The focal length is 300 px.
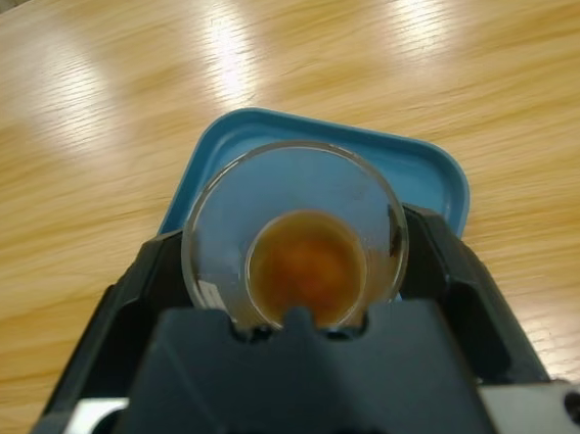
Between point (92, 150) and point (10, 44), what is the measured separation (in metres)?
0.202

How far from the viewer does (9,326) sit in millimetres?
220

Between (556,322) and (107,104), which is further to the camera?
(107,104)

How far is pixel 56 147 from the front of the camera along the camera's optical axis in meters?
0.265

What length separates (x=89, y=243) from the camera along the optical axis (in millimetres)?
227

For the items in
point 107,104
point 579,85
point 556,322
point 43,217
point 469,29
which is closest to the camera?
point 556,322

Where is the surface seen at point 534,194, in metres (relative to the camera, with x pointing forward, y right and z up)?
(0.171, 0.138, 0.013)

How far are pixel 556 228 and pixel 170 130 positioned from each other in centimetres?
26.2

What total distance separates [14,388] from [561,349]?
34.3 centimetres

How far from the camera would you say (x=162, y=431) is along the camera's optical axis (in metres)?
0.039

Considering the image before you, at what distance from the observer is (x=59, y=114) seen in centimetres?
27.6

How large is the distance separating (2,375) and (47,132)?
0.199 m

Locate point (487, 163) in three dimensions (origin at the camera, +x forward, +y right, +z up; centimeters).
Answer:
(18.2, 11.7, 3.1)

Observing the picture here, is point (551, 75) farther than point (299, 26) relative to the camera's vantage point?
No

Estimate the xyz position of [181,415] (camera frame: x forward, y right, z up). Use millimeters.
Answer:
(41, -15, -28)

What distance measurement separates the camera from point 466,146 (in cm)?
18.8

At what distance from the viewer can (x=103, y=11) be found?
307 millimetres

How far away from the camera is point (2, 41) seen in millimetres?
336

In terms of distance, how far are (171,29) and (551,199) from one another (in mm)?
311

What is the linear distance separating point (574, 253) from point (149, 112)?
299 millimetres

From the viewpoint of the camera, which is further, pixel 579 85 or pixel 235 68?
pixel 235 68

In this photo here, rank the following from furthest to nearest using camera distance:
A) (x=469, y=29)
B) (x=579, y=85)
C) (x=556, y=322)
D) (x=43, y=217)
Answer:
(x=43, y=217) → (x=469, y=29) → (x=579, y=85) → (x=556, y=322)

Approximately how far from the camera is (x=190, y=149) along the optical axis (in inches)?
9.17
